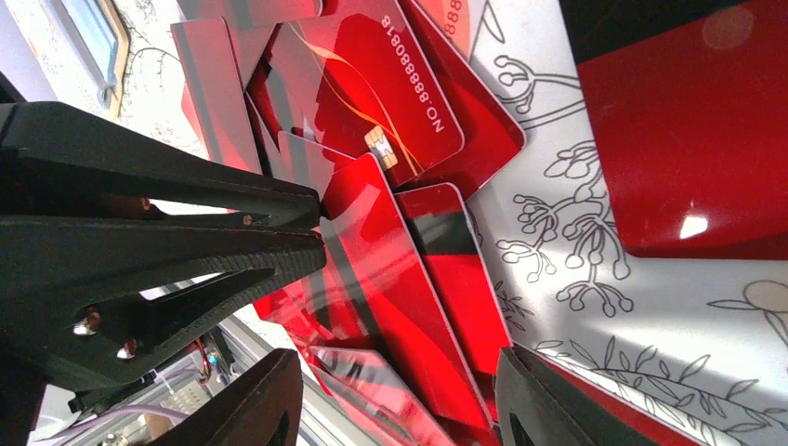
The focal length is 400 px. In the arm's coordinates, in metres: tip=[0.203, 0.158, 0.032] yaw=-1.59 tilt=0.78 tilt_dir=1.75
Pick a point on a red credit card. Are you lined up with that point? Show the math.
Red credit card: at (491, 127)
Where the gripper would land if lowered straight down: (462, 317)
Offset right in the image ≈ 0.000 m
Offset up in the image ≈ 0.053 m
Image right, in the arm's axes = (cos(yaw), sin(yaw)) = (cos(-1.59), sin(-1.59)) = (-0.019, -1.000)
Image up, in the arm's axes = (-sin(yaw), cos(yaw)) = (1.000, -0.019)
Move = offset right × image right + offset up × image up = 0.000 × (-0.019, -1.000) + 0.053 × (1.000, -0.019) = (0.053, -0.001) m
Goal = tip + move = (0.203, 0.158) + (0.053, -0.001) = (0.256, 0.157) m
Distance to move = √(0.053² + (-0.001)²) = 0.053 m
Lined up (within 0.02 m)? 0.053 ≥ 0.02, so no
